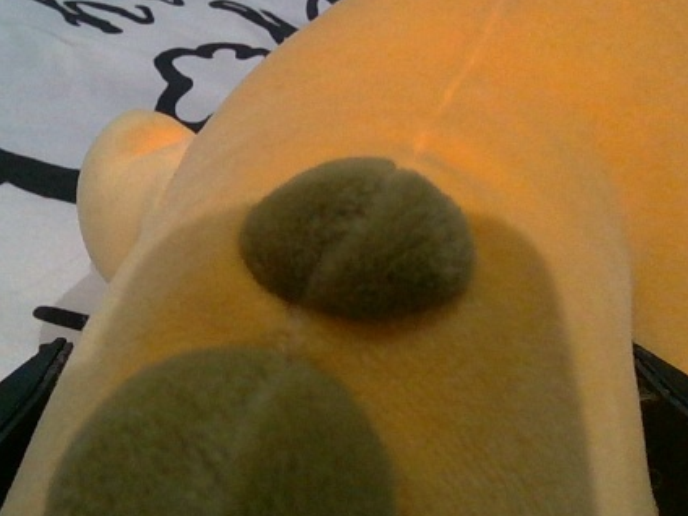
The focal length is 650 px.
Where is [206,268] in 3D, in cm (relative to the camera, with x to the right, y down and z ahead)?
(-1.5, 0.1, 7.2)

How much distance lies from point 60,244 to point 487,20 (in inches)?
5.64

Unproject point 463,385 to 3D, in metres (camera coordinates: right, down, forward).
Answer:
(0.012, 0.013, 0.067)

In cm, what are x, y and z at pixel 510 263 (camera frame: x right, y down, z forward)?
(1.9, 0.1, 7.5)

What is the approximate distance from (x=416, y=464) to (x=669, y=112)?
0.083m

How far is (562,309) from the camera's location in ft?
0.252

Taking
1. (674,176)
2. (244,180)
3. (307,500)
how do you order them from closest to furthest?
(307,500)
(244,180)
(674,176)

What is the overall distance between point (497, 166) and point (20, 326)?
0.140 m

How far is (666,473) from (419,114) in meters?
0.057

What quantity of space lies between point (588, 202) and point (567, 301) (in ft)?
0.075

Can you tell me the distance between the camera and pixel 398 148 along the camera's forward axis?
0.080 meters

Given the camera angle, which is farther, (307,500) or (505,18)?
(505,18)

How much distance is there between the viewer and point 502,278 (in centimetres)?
7.3

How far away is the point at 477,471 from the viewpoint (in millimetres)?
64

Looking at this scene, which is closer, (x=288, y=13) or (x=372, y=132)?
(x=372, y=132)

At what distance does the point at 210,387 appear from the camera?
0.203 feet

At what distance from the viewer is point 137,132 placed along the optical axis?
0.556ft

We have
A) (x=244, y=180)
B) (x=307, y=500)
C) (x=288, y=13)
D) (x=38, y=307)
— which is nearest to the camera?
(x=307, y=500)

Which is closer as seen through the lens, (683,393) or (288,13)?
(683,393)

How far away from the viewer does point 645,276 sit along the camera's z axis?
10.9 centimetres

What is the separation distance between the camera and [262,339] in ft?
0.215

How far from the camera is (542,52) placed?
10.5 centimetres

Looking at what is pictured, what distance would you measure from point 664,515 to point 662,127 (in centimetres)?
6.1
